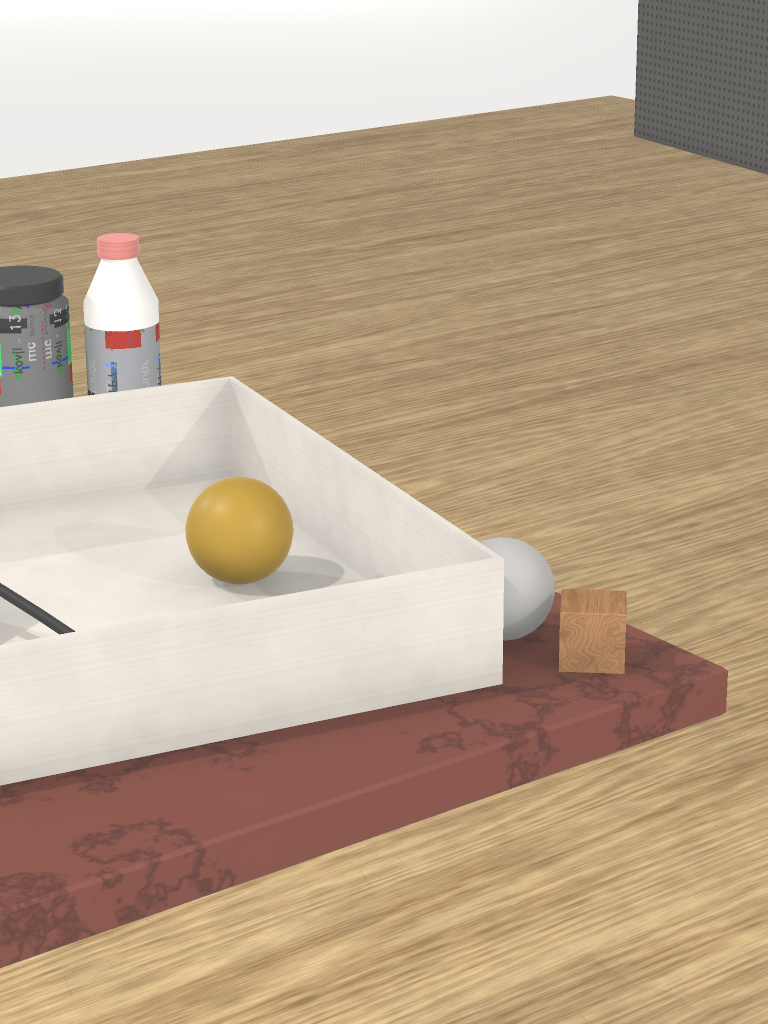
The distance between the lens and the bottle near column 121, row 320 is 5 feet.
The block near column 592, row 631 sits 4 feet from the camera.
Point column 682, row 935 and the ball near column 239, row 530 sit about 4 feet from each other.
